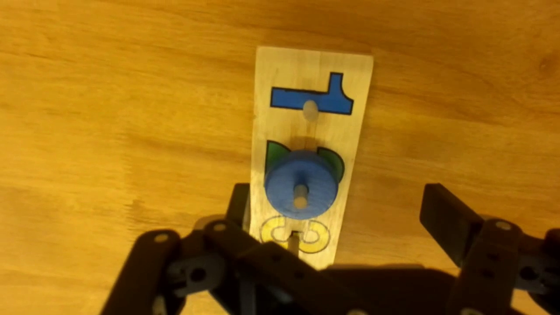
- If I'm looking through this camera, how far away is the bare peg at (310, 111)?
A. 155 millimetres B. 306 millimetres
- A
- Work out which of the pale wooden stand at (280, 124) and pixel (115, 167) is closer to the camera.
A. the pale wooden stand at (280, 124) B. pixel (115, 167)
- A
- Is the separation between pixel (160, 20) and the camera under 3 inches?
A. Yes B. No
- B
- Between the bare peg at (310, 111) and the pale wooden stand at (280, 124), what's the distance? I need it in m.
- 0.017 metres
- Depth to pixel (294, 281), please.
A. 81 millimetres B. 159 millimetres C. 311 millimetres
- A
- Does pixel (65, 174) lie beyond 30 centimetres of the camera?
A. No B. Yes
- A
